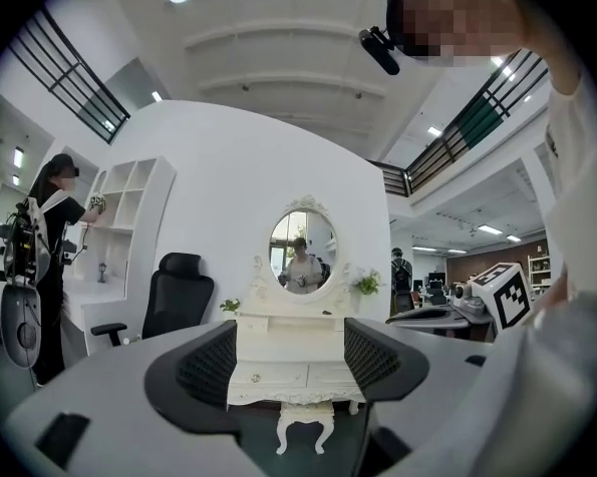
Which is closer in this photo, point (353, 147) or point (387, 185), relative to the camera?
point (387, 185)

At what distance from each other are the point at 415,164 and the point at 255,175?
3982 millimetres

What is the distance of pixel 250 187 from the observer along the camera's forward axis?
1.098 metres

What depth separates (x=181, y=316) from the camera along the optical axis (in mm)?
723

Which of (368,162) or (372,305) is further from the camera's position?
(368,162)

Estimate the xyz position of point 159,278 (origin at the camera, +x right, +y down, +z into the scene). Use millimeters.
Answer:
(-973, 273, 803)

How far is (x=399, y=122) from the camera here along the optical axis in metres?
3.028

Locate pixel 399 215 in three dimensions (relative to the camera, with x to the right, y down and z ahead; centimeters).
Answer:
(224.6, -51.1, 301.4)

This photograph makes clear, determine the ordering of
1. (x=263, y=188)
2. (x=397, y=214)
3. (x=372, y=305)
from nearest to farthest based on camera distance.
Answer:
1. (x=372, y=305)
2. (x=263, y=188)
3. (x=397, y=214)

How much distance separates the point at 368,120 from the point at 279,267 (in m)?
5.037

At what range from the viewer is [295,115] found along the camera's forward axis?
3823mm

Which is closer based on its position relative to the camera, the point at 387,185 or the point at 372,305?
the point at 372,305

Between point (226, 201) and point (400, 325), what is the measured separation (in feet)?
3.977

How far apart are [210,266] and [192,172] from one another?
0.872m

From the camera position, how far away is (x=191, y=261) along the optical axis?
861mm

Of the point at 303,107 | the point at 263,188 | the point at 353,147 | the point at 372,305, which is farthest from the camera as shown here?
the point at 353,147

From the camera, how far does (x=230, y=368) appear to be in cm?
6.8

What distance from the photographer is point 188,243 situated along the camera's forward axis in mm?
992

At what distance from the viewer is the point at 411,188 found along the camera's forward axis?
3.130 metres

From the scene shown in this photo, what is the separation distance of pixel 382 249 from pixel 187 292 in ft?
4.592

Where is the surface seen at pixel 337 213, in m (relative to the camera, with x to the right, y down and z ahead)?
(0.280, -0.176, 1.061)

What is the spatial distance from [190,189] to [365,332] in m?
1.476

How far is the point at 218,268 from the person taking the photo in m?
0.972
